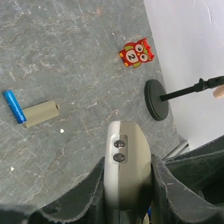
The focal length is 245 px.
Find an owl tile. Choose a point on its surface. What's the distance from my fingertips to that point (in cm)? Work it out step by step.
Where the fingertips would meet: pixel (130, 163), depth ≈ 14.9 cm
Owl tile: pixel (137, 53), depth ≈ 53.9 cm
Forward = object depth - fingertip depth = 53.9 - 14.9 = 39.0 cm
Right of the fingertips ≈ 0.8 cm
Down from the fingertips ≈ -19.1 cm
Distance = √(forward² + right² + down²) = √(39.0² + 0.8² + (-19.1)²) = 43.4 cm
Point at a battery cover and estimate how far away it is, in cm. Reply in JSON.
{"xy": [41, 113], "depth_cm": 33.7}
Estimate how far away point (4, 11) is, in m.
0.319
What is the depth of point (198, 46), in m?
0.753
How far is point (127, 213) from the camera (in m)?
0.104
